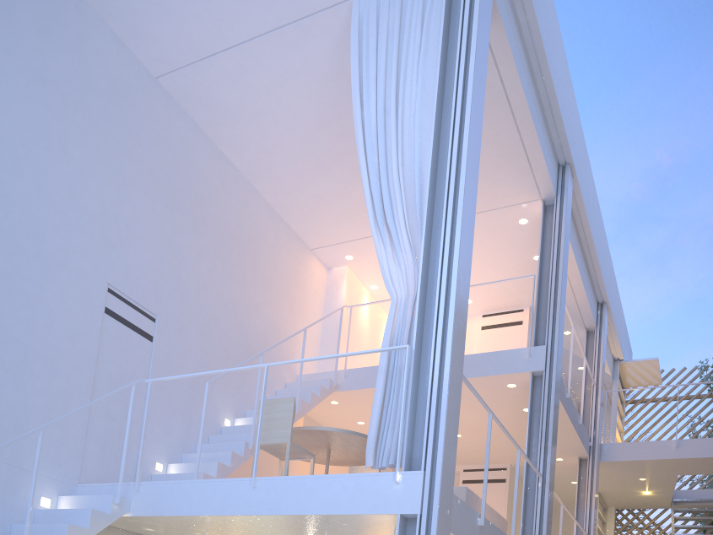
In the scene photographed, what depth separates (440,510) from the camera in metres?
2.44

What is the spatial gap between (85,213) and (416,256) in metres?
1.73

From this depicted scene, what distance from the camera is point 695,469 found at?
5952mm

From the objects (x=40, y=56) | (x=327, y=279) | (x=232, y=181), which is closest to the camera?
(x=40, y=56)

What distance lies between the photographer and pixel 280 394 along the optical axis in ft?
16.5

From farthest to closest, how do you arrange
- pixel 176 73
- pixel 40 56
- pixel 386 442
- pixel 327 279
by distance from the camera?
pixel 327 279, pixel 176 73, pixel 40 56, pixel 386 442

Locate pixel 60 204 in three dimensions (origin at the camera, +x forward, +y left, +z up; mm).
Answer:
(3687, 1414, 280)

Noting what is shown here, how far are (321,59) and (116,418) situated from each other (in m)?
2.15

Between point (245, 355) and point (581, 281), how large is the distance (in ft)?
9.04

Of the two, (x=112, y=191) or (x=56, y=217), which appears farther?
(x=112, y=191)

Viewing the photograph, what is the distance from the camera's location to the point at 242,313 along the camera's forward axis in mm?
4872

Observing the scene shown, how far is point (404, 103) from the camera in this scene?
361 cm

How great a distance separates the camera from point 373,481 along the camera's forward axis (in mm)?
2591

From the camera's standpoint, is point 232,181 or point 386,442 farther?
point 232,181

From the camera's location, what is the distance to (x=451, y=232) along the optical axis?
3.00 m

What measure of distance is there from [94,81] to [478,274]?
3070mm

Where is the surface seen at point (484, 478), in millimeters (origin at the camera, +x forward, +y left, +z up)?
(3141, -601, -907)

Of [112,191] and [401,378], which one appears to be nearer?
[401,378]

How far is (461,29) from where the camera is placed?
346cm

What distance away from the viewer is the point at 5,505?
2.91 metres

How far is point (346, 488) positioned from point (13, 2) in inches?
104

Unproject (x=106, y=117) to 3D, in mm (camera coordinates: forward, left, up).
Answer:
(4128, 1279, 705)

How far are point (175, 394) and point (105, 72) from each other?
1613mm
